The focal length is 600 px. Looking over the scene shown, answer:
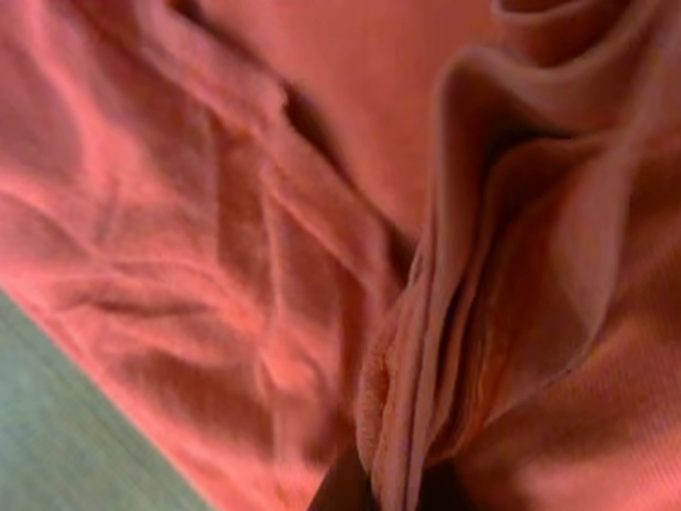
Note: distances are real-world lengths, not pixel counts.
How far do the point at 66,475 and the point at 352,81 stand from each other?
162mm

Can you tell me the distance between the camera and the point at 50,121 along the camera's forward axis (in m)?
0.141

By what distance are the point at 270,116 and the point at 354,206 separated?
0.091 feet

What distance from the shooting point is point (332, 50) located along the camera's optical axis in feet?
0.419

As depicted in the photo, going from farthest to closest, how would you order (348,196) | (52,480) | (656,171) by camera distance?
(52,480) > (348,196) > (656,171)

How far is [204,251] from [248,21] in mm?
53

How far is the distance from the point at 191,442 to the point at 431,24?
4.56 inches

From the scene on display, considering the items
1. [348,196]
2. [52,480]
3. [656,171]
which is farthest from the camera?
[52,480]

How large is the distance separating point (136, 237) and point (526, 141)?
3.59 inches

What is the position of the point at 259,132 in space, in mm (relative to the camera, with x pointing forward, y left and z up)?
(137, 18, 28)

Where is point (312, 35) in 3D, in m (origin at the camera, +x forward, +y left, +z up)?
(0.128, 0.006, 0.047)

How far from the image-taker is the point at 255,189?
139mm

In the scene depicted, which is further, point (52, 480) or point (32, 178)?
point (52, 480)

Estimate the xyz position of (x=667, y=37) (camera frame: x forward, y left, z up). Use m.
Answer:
(0.103, -0.059, 0.040)

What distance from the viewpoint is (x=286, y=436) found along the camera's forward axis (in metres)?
0.146

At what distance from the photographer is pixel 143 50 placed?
13.7cm

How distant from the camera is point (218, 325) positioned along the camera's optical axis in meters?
0.150

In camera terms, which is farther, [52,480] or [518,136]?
[52,480]

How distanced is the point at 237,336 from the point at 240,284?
15 millimetres

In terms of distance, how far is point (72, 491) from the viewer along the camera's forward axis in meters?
0.203

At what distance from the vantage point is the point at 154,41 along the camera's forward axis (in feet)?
0.450

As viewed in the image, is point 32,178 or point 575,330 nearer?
point 575,330

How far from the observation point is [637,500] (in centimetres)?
11.6
